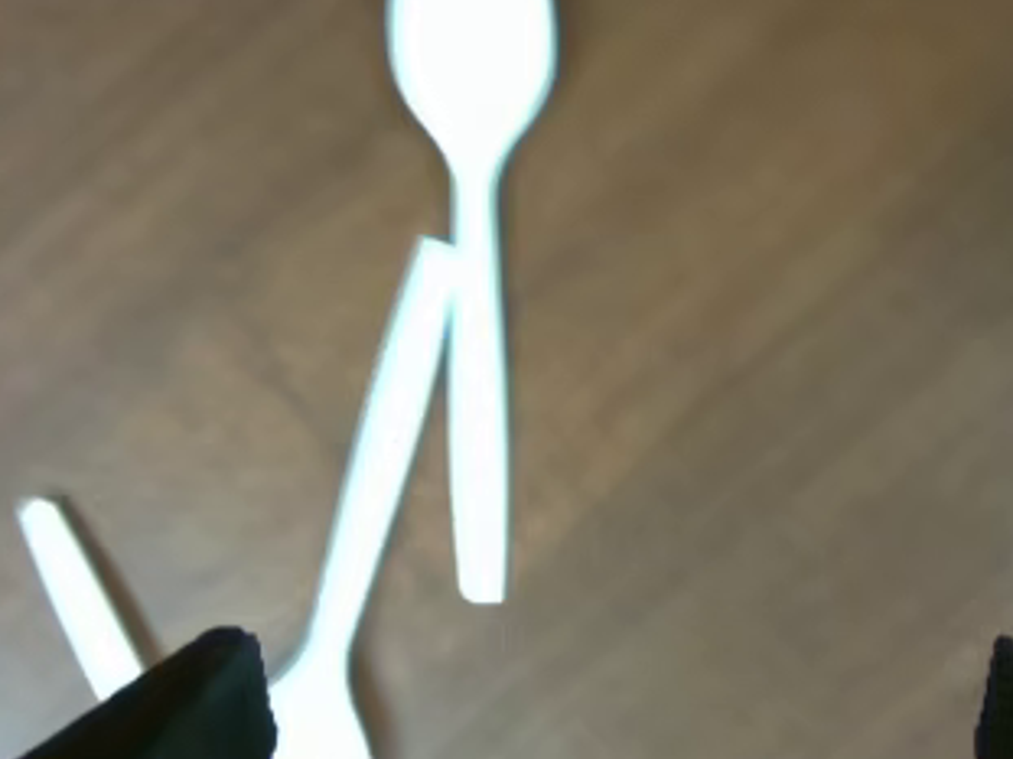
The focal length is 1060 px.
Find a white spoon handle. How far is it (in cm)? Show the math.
Position in the image: (405, 379)
Edge pixels: (325, 652), (442, 245)
Apparent size = √((442 − 325)² + (652 − 245)²) = 423 px
Actual size ≈ 10.1 cm
Distance = focal length × actual size ÷ apparent size = 1060 × 10.1 ÷ 423 = 25.3 cm
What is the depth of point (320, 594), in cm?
25.2
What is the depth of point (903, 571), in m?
0.243
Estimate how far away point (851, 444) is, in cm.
24.7
